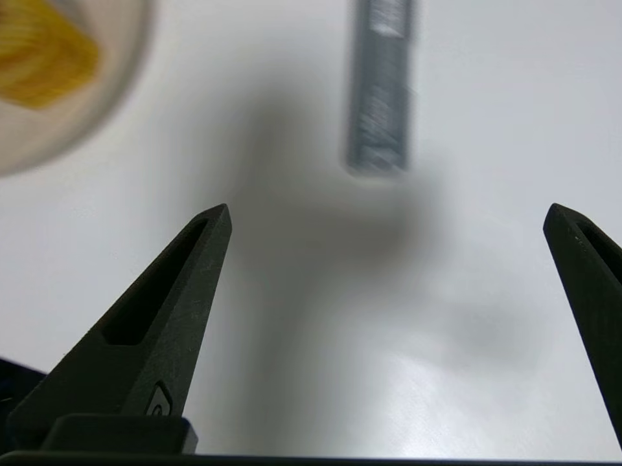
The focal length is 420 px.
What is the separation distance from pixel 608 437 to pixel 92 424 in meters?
0.269

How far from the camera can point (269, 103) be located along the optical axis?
0.847 ft

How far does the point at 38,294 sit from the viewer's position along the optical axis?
251mm

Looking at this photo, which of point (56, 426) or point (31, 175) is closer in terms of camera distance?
point (56, 426)

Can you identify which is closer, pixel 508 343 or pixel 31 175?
pixel 508 343

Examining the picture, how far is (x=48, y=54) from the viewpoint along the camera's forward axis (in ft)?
0.740

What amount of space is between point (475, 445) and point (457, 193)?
144 mm

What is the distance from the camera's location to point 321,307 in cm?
24.1

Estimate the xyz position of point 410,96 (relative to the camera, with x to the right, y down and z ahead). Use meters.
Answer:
(0.058, -0.080, 0.242)

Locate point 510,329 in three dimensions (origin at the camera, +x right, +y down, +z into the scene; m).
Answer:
(0.115, 0.056, 0.232)

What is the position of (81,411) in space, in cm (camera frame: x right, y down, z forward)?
(-3.6, 2.8, 6.9)

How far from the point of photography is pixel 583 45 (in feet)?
0.824

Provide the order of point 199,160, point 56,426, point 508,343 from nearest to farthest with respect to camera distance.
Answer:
point 56,426, point 508,343, point 199,160

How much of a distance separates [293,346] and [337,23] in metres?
0.198

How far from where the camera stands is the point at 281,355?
0.783ft

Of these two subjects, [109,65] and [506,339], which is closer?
[506,339]

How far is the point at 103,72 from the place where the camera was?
0.853ft

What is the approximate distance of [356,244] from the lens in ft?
0.801

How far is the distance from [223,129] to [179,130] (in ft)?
0.086

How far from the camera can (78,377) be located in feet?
0.243

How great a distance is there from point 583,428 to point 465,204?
0.144 metres

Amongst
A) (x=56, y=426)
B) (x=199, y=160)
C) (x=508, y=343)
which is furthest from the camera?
(x=199, y=160)

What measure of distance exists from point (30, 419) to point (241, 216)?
0.187 m
